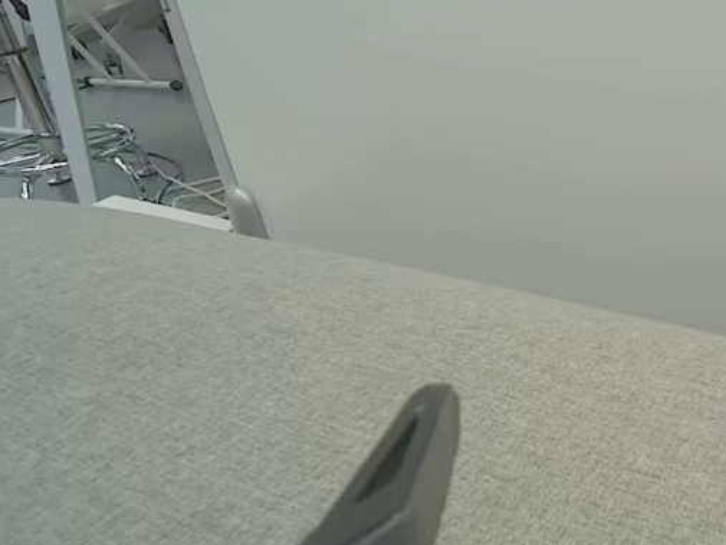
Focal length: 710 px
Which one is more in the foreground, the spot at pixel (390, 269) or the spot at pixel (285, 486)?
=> The spot at pixel (285, 486).
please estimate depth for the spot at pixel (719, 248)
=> About 18.1 inches.
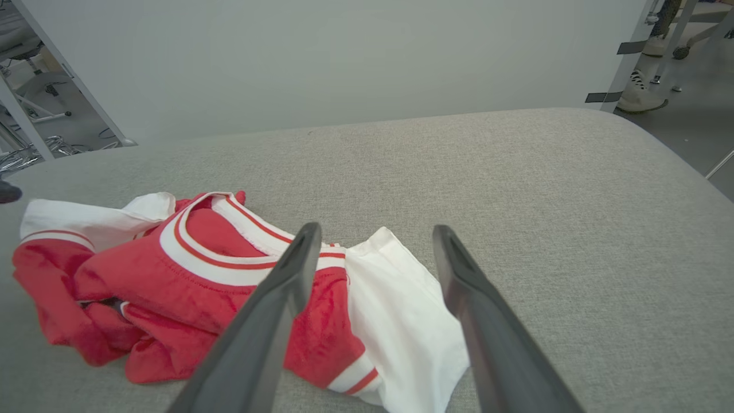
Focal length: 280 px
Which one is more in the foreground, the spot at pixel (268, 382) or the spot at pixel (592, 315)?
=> The spot at pixel (268, 382).
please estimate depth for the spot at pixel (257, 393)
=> About 2.3 inches.
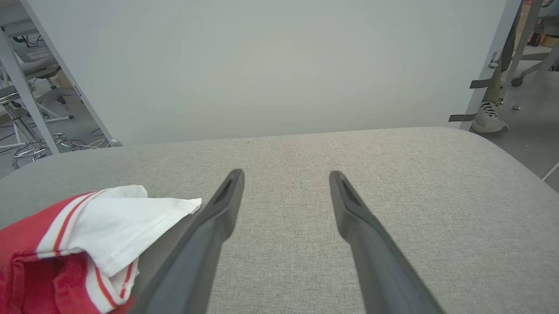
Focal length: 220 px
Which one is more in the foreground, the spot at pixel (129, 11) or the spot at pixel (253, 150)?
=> The spot at pixel (253, 150).
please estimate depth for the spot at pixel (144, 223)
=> About 8.7 inches.
